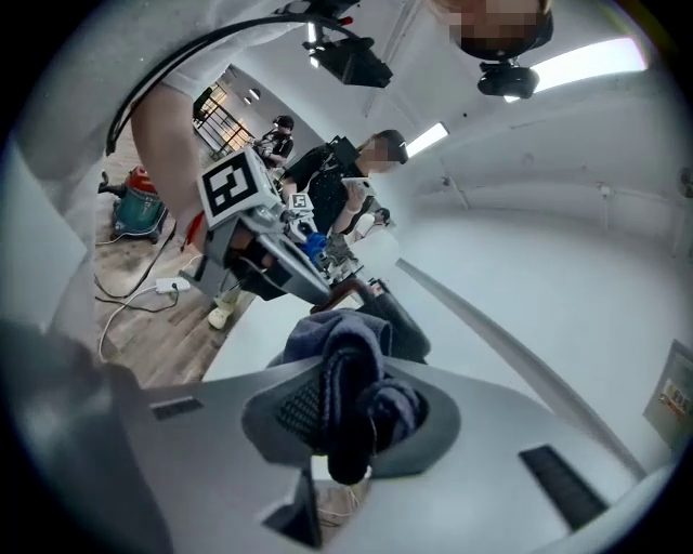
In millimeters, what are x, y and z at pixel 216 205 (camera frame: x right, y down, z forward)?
(-121, -62, 115)

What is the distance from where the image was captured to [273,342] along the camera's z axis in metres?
0.272

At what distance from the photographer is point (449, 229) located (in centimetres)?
273.6

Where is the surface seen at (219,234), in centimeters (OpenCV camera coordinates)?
(-12.1, -3.7, 12.4)

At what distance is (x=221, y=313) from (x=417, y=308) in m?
2.274

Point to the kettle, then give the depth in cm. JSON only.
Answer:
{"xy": [397, 321], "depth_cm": 15.8}

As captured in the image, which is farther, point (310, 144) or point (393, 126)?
point (310, 144)

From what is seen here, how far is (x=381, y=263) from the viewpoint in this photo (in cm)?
66.3

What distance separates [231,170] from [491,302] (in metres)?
2.037

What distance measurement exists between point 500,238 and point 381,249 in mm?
2226

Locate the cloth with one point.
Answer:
(348,364)

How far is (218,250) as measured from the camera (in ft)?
0.424

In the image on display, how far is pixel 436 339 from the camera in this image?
66.19 inches

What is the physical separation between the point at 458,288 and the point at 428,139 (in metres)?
2.267

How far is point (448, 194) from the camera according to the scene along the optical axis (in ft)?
9.749

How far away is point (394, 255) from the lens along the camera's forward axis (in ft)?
2.235

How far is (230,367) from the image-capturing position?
17.5 centimetres

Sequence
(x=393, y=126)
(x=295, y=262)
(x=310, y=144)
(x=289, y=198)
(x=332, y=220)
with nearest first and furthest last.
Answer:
(x=295, y=262)
(x=289, y=198)
(x=332, y=220)
(x=393, y=126)
(x=310, y=144)

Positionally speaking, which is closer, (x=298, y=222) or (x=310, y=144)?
(x=298, y=222)
